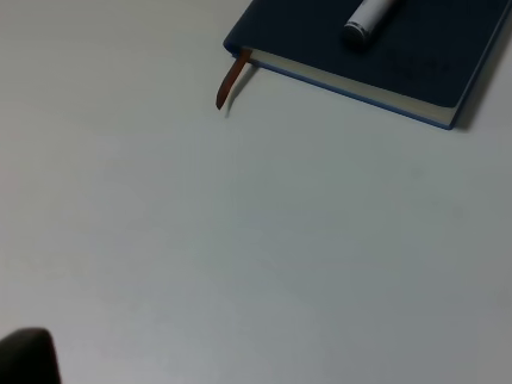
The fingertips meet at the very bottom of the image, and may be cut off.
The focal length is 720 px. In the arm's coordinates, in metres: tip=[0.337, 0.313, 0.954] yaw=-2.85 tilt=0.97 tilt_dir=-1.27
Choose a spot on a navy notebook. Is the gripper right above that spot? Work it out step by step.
Navy notebook: pixel (422, 64)
Where the gripper would land: below the image
Error right in the image: about 0.048 m
Error up in the image: about 0.248 m
Image right, in the arm's axes = (cos(yaw), sin(yaw)) = (cos(-2.85), sin(-2.85)) = (-0.958, -0.287)
Image up, in the arm's axes = (-sin(yaw), cos(yaw)) = (0.287, -0.958)
Move = error right * image right + error up * image up = 0.048 * (-0.958, -0.287) + 0.248 * (0.287, -0.958) = (0.025, -0.251) m
Goal = tip + move = (0.337, 0.313) + (0.025, -0.251) = (0.362, 0.062) m
Length of the move = sqrt(0.025^2 + (-0.251)^2) = 0.252 m
Lined up (within 0.02 m)? 0.252 >= 0.02, so no
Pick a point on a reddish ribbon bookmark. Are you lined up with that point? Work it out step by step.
Reddish ribbon bookmark: pixel (242, 60)
Where the gripper would land: below the image
Error right in the image: about -0.059 m
Error up in the image: about 0.264 m
Image right, in the arm's axes = (cos(yaw), sin(yaw)) = (cos(-2.85), sin(-2.85)) = (-0.958, -0.287)
Image up, in the arm's axes = (-sin(yaw), cos(yaw)) = (0.287, -0.958)
Move = error right * image right + error up * image up = -0.059 * (-0.958, -0.287) + 0.264 * (0.287, -0.958) = (0.132, -0.236) m
Goal = tip + move = (0.337, 0.313) + (0.132, -0.236) = (0.469, 0.077) m
Length of the move = sqrt(0.132^2 + (-0.236)^2) = 0.270 m
Lined up (within 0.02 m)? 0.270 >= 0.02, so no
